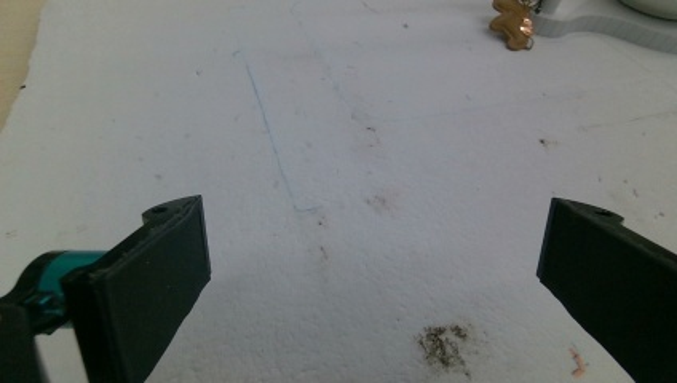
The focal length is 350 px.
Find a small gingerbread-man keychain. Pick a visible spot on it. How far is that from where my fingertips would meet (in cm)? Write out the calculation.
Where the fingertips would meet: pixel (368, 214), depth ≈ 11.4 cm
Small gingerbread-man keychain: pixel (511, 23), depth ≈ 30.3 cm
Ahead = object depth − fingertip depth = 30.3 − 11.4 = 18.9 cm
Right of the fingertips ≈ 14.3 cm
Down from the fingertips ≈ -15.6 cm
Total distance = √(ahead² + right² + down²) = √(18.9² + 14.3² + (-15.6)²) = 28.4 cm
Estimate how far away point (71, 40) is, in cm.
23.7
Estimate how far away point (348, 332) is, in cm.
13.9
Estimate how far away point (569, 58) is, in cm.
30.1
